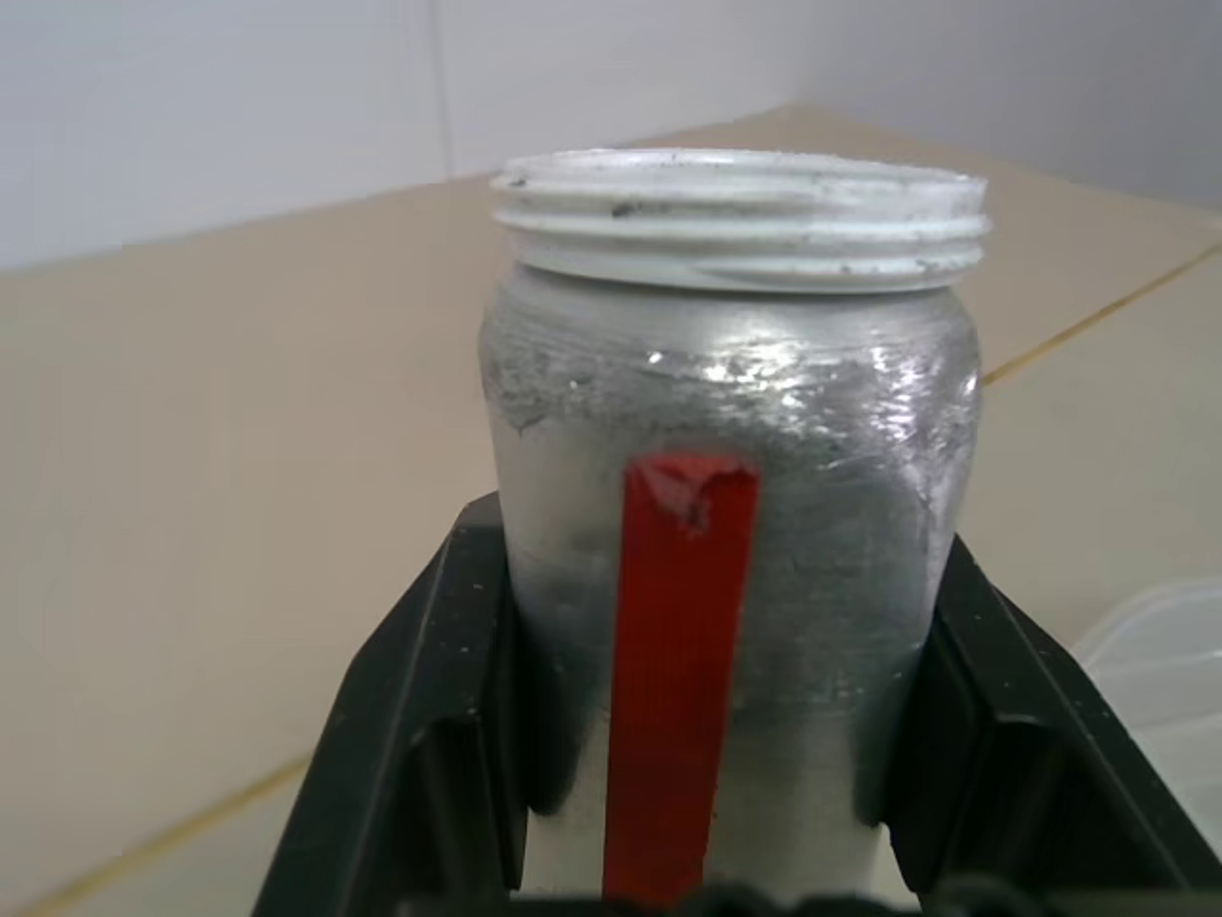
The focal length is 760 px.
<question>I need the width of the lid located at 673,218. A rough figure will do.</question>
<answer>10 millimeters.</answer>
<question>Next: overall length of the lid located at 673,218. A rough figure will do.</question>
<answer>39 millimeters.</answer>
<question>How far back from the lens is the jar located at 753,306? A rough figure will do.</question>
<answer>56 millimeters.</answer>
